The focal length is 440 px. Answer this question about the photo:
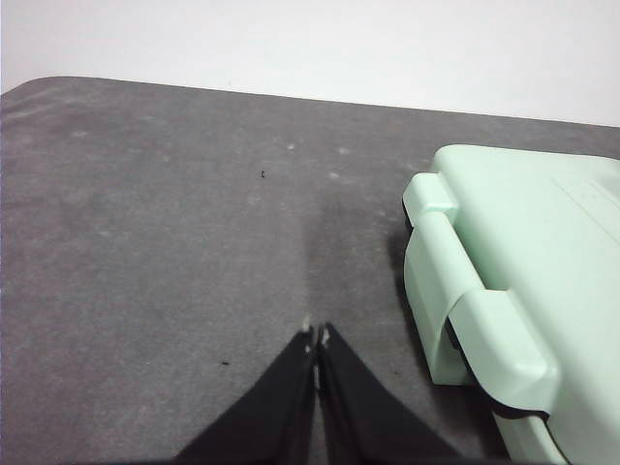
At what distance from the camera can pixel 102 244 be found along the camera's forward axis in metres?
0.332

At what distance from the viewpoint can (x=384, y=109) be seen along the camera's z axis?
0.691 meters

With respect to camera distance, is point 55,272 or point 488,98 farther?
point 488,98

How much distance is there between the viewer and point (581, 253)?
225 millimetres

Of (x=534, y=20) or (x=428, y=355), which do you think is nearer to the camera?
(x=428, y=355)

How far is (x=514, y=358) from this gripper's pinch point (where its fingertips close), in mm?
96

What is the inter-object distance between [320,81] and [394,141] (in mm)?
184

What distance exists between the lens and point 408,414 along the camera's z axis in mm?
77

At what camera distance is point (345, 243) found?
1.203 feet

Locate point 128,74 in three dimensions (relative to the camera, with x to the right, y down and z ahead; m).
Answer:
(-0.283, -0.238, 0.662)

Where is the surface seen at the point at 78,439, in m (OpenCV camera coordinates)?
(-0.112, 0.097, 0.208)

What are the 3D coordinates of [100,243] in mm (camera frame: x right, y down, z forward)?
(-163, 8, 333)

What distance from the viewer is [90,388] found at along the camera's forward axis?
230 millimetres

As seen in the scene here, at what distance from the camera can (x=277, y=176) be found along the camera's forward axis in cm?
45.8

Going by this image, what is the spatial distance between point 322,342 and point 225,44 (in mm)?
628

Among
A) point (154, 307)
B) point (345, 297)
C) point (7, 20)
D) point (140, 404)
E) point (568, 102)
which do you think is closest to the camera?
point (140, 404)

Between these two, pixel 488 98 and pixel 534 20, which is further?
pixel 488 98

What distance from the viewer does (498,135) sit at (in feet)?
2.086

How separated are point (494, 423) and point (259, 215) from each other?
243 millimetres

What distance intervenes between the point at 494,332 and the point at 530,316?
0.019 meters

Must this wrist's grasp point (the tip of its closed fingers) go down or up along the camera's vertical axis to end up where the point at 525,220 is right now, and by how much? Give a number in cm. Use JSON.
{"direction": "up", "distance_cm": 3.7}

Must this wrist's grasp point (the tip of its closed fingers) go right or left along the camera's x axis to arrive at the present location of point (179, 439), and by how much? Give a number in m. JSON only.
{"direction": "left", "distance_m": 0.067}

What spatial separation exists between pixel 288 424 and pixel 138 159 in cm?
43.4

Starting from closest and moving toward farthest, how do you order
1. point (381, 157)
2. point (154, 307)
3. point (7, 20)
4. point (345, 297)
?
point (154, 307), point (345, 297), point (381, 157), point (7, 20)

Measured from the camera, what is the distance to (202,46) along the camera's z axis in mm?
643

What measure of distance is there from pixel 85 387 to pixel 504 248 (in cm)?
22.9

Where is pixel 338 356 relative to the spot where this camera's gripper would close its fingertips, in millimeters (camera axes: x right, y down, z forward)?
(4, -2, -24)
